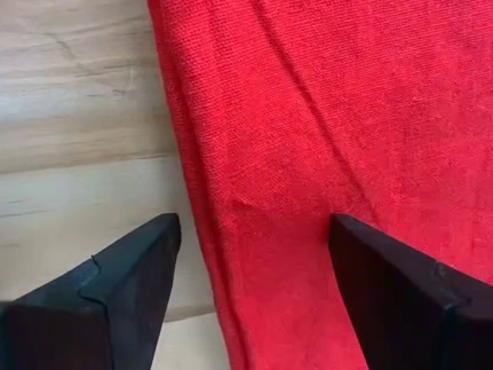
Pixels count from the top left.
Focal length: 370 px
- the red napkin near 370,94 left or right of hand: right
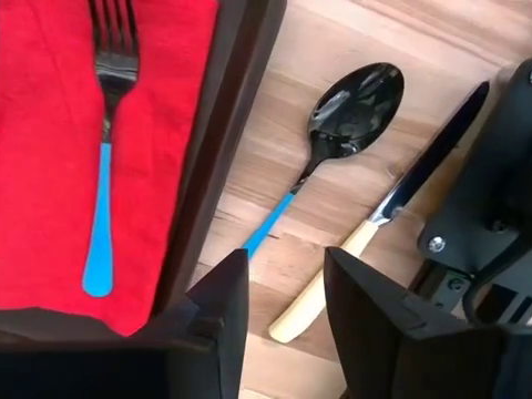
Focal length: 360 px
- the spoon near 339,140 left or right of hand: right
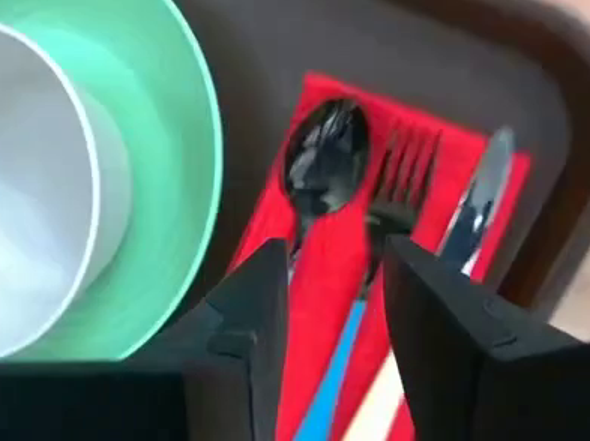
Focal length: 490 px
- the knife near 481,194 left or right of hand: right
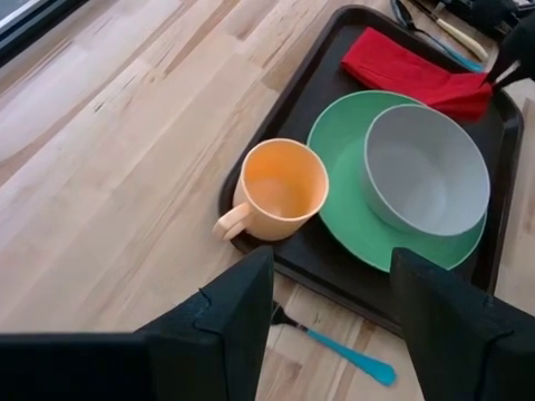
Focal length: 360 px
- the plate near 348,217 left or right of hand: right
